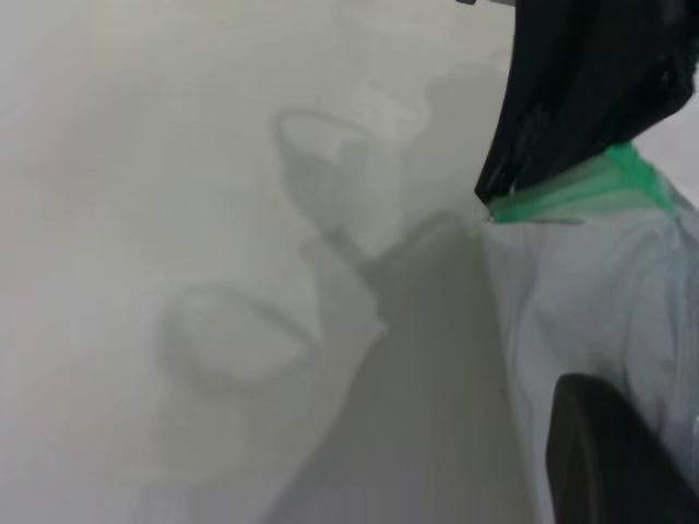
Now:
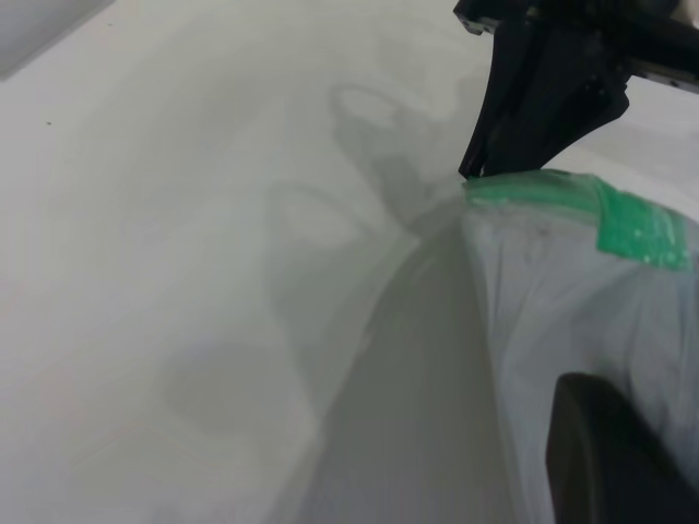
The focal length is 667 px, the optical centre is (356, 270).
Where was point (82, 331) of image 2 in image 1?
[30, 317]
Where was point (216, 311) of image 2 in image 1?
[176, 291]
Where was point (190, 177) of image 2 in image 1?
[145, 147]
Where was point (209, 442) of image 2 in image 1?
[170, 431]
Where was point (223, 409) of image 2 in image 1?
[185, 396]
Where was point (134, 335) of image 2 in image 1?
[87, 320]
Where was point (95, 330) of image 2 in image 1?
[44, 316]
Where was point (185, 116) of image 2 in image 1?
[138, 81]
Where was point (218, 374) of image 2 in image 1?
[179, 359]
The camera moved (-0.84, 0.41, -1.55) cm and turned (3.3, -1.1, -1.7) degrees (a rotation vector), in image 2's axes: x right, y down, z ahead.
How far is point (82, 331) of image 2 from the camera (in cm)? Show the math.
Match in image 1: (30, 317)
Lens distortion: small
With the camera's turn undone = (30, 317) rotated by (-3.3, 1.1, 1.7) degrees = (42, 346)
Shift in x = 42 - 82 = -40 px
Pixels from centre = 42 - 356 = -314 px
Depth = (focal length × move right - pixels from centre × move ahead) / shift = (667 × (-0.84) - (-314) × (-1.55)) / (-40) = (-560.28 - 486.7) / (-40) = -1046.98 / (-40) = 26.2 cm
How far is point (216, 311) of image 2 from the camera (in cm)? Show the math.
Match in image 1: (176, 291)
Lens distortion: small
With the camera's turn undone = (176, 291) rotated by (-3.3, 1.1, 1.7) degrees = (188, 324)
Shift in x = 188 - 216 = -28 px
Pixels from centre = 188 - 356 = -168 px
Depth = (focal length × move right - pixels from centre × move ahead) / shift = (667 × (-0.84) - (-168) × (-1.55)) / (-28) = (-560.28 - 260.4) / (-28) = -820.68 / (-28) = 29.3 cm
